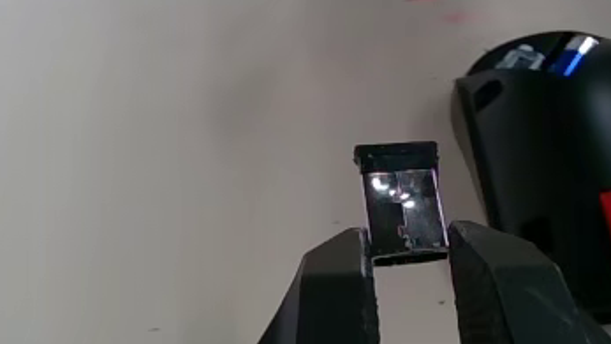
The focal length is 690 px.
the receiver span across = 12 mm
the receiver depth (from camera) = 109 mm
